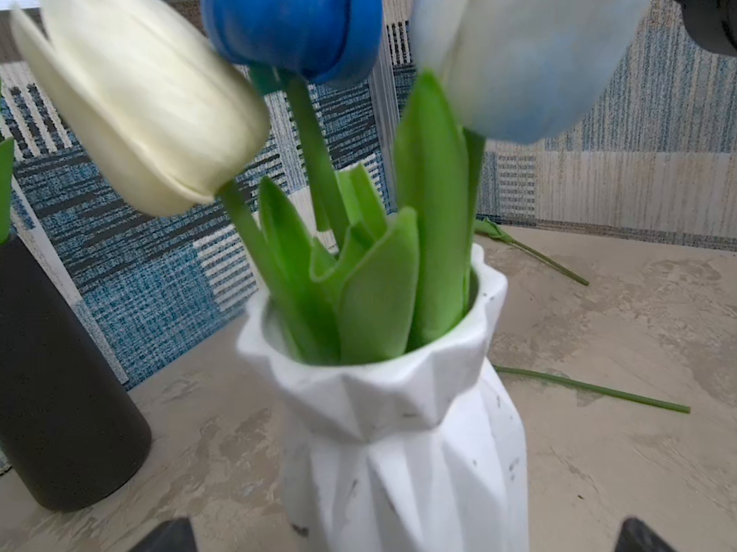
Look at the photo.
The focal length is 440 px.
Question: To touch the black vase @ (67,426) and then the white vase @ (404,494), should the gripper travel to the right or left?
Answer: right

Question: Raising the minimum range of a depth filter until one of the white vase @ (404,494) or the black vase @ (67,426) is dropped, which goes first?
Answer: the white vase

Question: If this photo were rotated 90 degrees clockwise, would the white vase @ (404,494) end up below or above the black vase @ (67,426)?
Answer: below

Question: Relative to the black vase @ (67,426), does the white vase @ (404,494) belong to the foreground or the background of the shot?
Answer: the foreground

